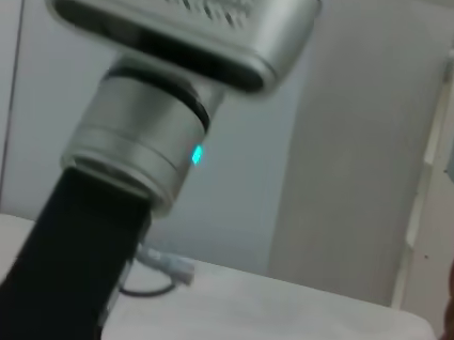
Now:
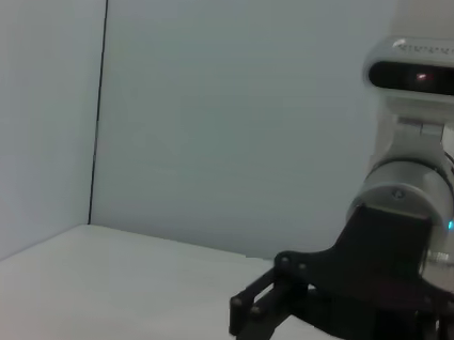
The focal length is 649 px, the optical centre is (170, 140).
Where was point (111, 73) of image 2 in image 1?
[28, 56]
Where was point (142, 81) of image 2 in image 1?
[60, 67]
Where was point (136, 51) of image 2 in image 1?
[55, 36]
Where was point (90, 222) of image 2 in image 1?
out of view
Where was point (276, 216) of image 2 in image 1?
[190, 212]
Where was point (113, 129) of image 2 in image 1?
[27, 116]
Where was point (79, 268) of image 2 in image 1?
out of view
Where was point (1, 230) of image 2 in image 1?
out of view
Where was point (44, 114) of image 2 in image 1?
out of view
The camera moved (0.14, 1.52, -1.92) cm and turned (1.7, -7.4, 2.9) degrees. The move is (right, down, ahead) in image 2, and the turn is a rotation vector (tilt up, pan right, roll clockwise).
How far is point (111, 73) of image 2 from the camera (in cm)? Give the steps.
Match in image 1: (28, 56)
Lens distortion: small
Without the rotation = (28, 56) rotated by (-1.7, 7.4, -2.9) degrees = (111, 82)
Parallax in y = 82 − 73 = 9 px, too small to triangulate
Depth ≈ 93.8 cm
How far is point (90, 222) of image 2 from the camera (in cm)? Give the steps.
Match in image 1: out of view, so can't triangulate
Depth ≈ 96.2 cm
